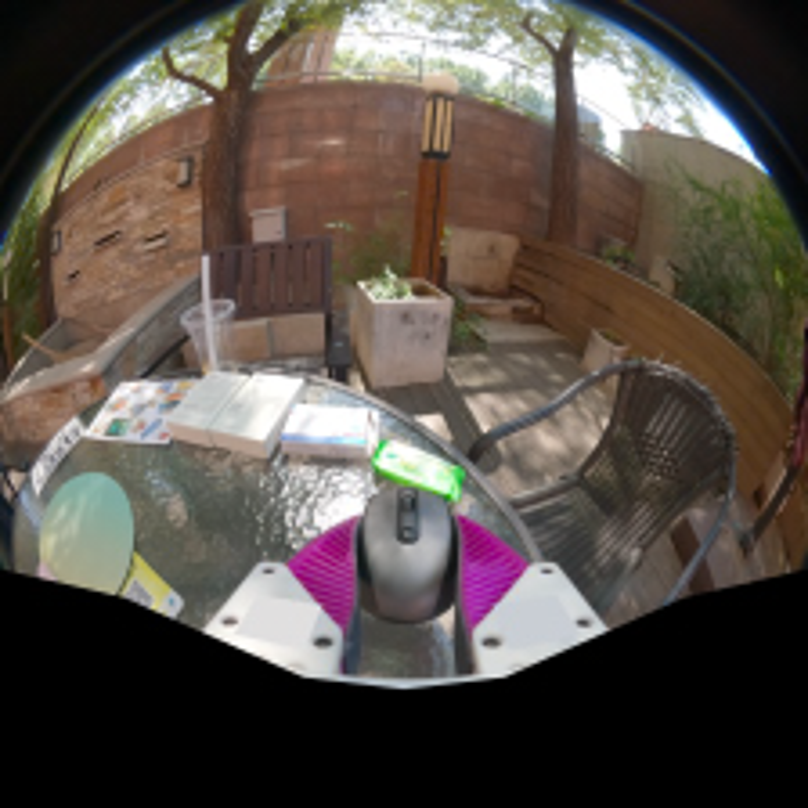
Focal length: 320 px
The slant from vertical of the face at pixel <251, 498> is 90 degrees.
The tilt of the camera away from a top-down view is 54 degrees.
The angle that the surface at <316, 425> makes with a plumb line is 88 degrees.
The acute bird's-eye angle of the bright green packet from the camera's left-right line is 20 degrees.
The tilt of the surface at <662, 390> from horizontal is 74 degrees.
